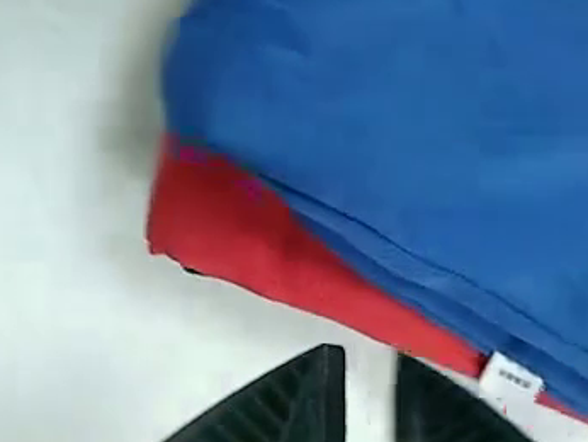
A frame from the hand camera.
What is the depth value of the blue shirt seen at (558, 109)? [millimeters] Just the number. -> 172
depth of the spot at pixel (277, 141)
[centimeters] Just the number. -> 16.8
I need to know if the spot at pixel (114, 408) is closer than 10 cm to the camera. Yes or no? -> No.
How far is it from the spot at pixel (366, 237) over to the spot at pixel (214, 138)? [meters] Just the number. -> 0.038
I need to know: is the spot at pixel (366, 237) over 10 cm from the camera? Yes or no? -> Yes.
